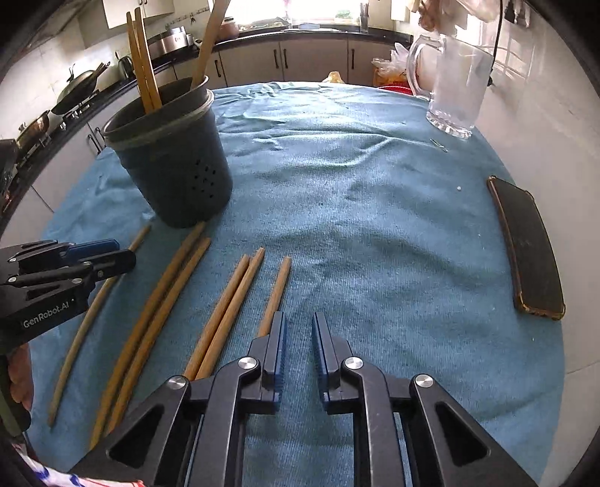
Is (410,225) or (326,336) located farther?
(410,225)

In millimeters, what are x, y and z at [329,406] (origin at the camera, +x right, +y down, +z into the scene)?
(11, 51, 67)

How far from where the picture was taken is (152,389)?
109mm

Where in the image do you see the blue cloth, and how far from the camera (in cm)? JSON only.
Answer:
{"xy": [375, 187], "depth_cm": 18.3}

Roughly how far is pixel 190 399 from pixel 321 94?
0.407 meters

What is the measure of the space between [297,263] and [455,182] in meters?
0.186

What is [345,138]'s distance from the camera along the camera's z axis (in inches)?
8.87

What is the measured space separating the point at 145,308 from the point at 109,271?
0.138 ft

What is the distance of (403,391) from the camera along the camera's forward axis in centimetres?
6.5

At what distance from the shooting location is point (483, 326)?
0.377 feet

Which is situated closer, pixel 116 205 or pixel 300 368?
pixel 300 368

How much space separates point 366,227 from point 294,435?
14.4 centimetres

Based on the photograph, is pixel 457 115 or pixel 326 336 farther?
pixel 457 115

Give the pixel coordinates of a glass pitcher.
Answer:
[454,86]

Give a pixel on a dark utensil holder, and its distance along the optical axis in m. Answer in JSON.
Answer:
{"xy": [173, 161], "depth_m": 0.122}

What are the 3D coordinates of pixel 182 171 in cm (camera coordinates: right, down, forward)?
(-7.5, -5.8, 13.2)

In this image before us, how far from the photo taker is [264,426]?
0.327 feet

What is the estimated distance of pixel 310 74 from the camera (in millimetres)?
996

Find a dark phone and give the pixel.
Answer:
(529, 247)

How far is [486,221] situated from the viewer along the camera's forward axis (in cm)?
15.9

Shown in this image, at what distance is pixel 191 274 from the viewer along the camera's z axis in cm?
15.1
